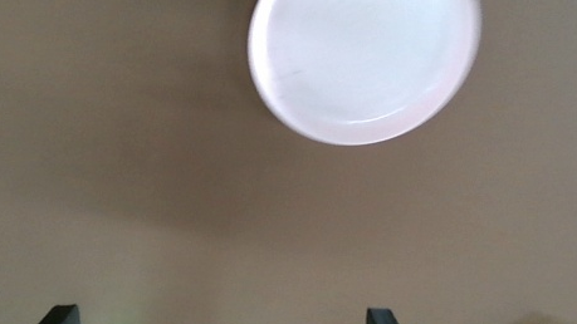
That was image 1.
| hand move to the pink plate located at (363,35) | 10.1 cm right / 12.1 cm up / 26.2 cm forward. |
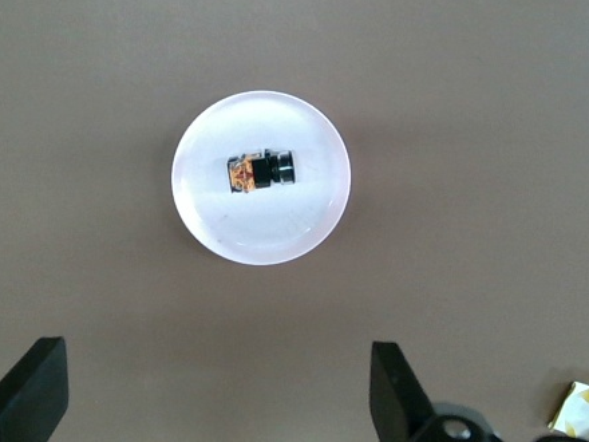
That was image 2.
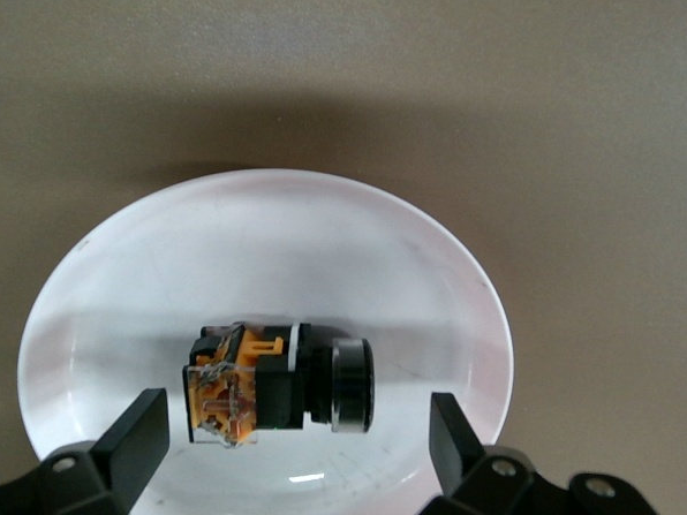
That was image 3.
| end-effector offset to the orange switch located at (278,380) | 0.8 cm left / 1.3 cm up / 1.0 cm back. |
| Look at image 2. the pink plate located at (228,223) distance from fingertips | 39.5 cm. |
